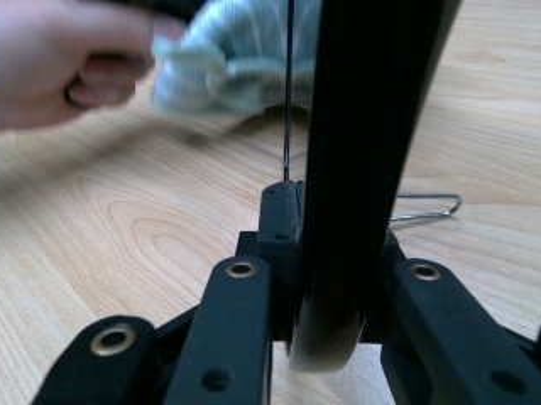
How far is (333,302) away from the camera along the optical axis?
0.071 m

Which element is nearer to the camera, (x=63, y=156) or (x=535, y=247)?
(x=535, y=247)

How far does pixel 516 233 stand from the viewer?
0.164 meters

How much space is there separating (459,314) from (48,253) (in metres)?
0.215

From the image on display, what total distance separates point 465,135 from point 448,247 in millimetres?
95

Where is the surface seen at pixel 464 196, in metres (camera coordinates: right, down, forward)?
(0.100, -0.003, 0.187)

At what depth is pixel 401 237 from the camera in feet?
0.571

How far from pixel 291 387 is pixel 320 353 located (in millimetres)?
62

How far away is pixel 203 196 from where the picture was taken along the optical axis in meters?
0.223

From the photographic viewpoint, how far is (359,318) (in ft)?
0.243

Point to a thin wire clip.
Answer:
(431, 206)

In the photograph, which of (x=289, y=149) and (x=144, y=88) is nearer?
(x=289, y=149)

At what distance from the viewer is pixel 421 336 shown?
60mm

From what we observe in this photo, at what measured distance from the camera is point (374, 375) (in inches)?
5.10

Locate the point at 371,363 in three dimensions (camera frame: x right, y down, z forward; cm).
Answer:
(3.7, 5.9, 13.2)

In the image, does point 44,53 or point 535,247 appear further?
point 44,53

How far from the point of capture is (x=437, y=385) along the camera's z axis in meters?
0.054

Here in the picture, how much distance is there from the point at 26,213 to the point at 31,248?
0.040 m
